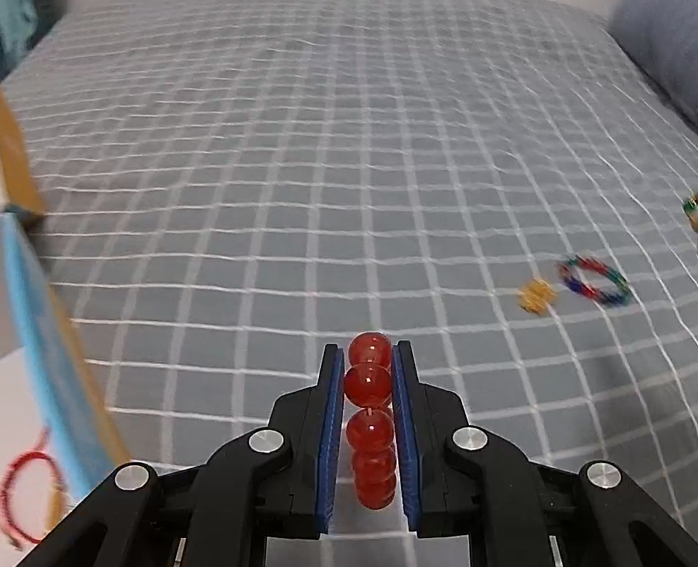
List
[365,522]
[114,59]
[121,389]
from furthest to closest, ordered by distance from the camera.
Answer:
[114,59], [121,389], [365,522]

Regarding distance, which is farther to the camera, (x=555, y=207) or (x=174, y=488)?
(x=555, y=207)

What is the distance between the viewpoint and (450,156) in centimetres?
49.6

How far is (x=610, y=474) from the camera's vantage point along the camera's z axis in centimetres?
5.9

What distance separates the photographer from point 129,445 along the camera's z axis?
0.254 metres

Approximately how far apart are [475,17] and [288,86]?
501mm

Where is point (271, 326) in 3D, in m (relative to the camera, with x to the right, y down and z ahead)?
(-0.057, 0.033, 0.320)

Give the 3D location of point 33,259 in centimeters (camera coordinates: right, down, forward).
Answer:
(-22.2, -1.3, 24.7)

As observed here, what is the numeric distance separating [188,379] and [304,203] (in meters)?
0.213

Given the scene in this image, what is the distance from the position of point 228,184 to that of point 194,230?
7.6 cm

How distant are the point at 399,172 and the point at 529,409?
294 mm

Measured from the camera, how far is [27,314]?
17.8 cm

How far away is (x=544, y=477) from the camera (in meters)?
0.068

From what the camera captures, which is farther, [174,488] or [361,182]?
[361,182]

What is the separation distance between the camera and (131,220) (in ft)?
1.313

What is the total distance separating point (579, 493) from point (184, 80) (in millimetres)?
754

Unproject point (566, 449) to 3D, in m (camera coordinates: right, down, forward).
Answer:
(0.147, 0.116, 0.256)

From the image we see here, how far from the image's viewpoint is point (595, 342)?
31.3cm

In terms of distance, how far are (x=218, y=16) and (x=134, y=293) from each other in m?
0.738

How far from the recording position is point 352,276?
0.359 meters

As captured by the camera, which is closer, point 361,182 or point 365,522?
point 365,522

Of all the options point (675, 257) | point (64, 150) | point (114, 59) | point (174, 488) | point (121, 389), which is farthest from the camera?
point (114, 59)

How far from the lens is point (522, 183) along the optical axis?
18.32 inches
